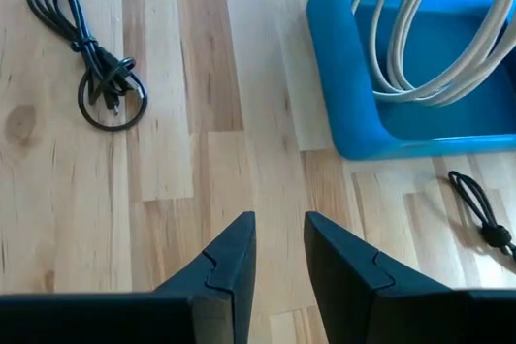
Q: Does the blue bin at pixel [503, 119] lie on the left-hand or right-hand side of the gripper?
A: Right.
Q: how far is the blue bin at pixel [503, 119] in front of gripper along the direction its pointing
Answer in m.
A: 0.235 m.
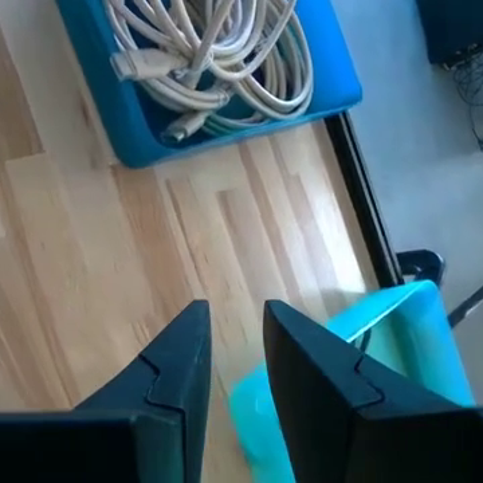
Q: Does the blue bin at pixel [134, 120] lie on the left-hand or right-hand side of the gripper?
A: Left.
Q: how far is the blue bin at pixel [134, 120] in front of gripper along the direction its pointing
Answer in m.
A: 0.215 m.
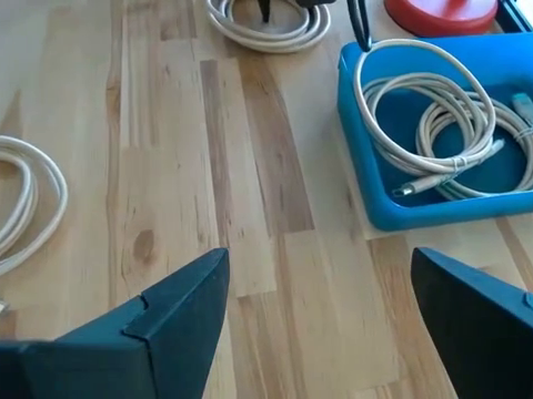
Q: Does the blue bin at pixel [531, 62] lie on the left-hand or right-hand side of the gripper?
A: Right.
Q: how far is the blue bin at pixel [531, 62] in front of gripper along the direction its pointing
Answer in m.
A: 0.343 m.
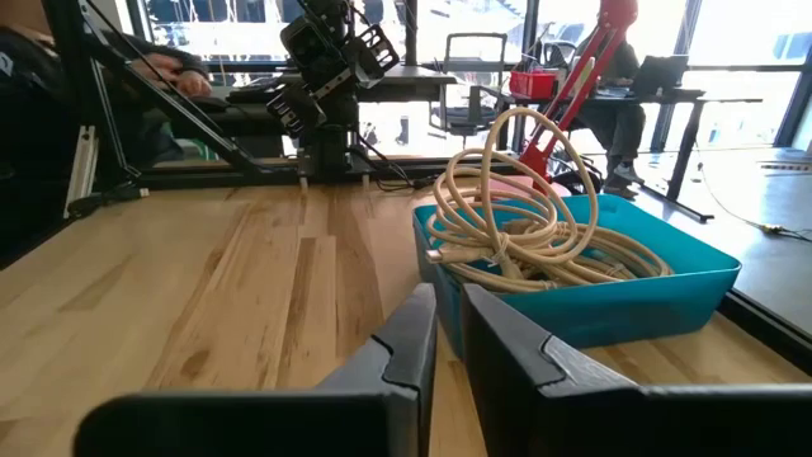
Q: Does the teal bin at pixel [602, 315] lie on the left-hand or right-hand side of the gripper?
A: Right.
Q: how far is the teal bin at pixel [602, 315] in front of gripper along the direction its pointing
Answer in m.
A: 0.193 m.
